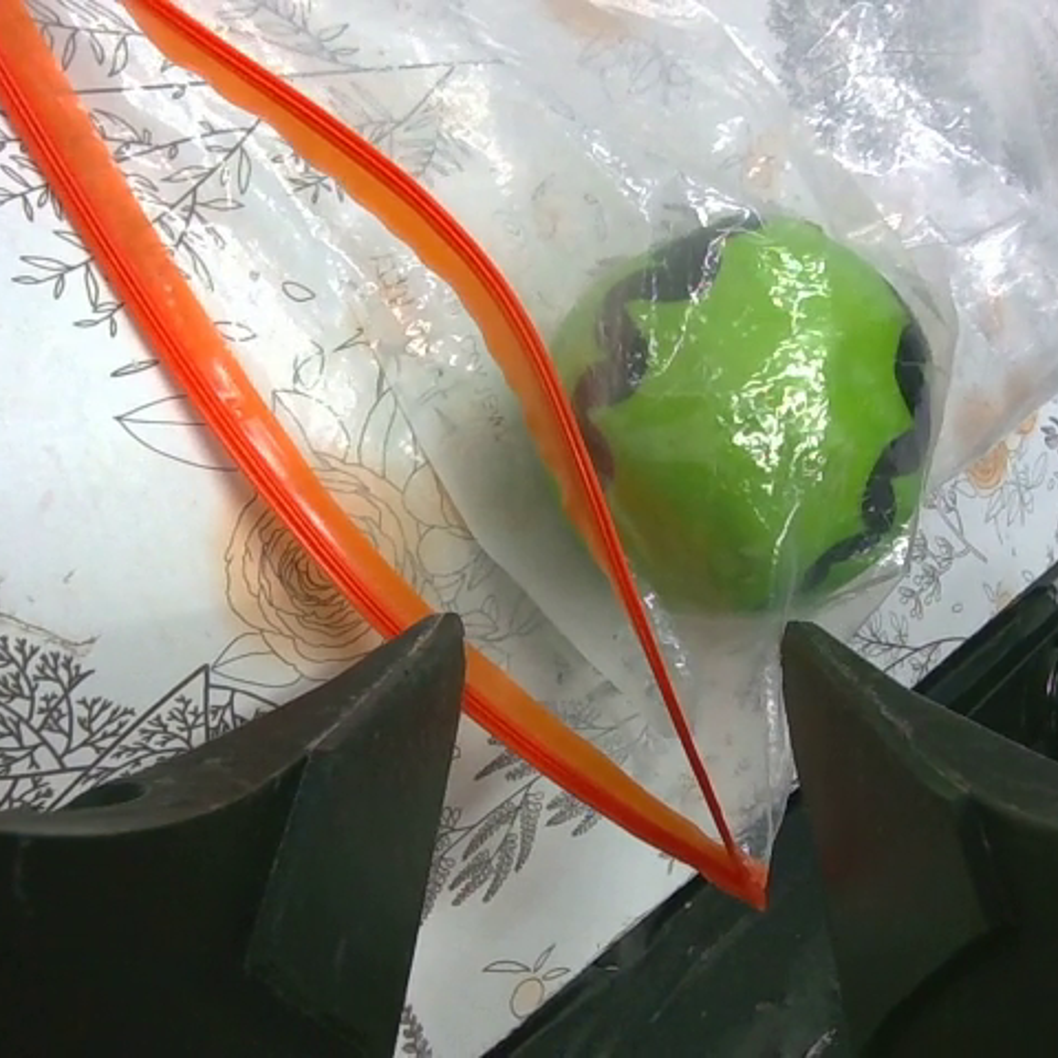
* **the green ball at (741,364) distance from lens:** 0.147m.
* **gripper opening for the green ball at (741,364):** 0.065m.
